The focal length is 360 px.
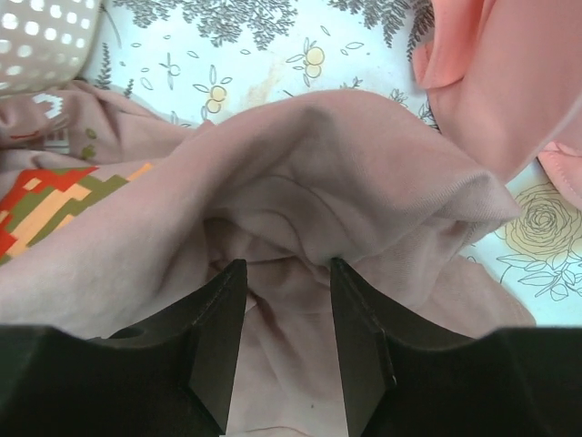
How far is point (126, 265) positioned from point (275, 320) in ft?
0.32

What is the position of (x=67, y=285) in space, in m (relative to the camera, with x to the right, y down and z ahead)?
(-0.067, 0.019, 0.106)

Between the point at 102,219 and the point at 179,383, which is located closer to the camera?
the point at 179,383

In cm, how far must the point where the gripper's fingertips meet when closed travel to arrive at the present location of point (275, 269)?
2.9

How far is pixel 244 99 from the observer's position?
21.1 cm

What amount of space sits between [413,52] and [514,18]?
0.200 ft

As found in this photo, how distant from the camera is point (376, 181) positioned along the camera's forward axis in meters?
0.12

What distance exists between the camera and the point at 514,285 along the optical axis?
0.20 m

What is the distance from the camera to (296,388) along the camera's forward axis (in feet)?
0.60

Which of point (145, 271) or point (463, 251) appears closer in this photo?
point (145, 271)

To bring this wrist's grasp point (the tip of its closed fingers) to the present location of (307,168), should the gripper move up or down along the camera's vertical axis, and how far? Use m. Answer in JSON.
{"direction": "up", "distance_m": 0.039}

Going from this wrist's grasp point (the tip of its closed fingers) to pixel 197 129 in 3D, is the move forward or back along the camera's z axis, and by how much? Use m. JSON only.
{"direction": "forward", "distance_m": 0.058}

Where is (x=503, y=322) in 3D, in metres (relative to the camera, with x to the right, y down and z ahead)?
(0.109, 0.051, 0.182)

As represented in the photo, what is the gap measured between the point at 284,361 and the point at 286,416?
50 mm

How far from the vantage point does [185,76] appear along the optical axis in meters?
0.21

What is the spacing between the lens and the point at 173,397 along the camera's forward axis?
6.1cm

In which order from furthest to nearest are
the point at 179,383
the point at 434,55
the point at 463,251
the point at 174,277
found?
the point at 463,251 → the point at 434,55 → the point at 174,277 → the point at 179,383

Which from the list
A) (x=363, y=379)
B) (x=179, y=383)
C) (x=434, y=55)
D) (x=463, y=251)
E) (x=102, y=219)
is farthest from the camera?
(x=463, y=251)

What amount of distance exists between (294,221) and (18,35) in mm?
152

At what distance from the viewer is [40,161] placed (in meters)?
0.20

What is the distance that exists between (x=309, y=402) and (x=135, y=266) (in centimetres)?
12.3

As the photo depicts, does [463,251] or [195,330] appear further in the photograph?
[463,251]

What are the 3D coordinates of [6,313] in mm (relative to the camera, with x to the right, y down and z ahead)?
(-84, 27, 104)

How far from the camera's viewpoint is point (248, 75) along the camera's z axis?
20.8 cm

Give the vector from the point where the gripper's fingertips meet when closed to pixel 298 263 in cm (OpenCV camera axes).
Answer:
(0.5, 0.1, 2.6)

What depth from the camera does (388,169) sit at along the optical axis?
0.11 m
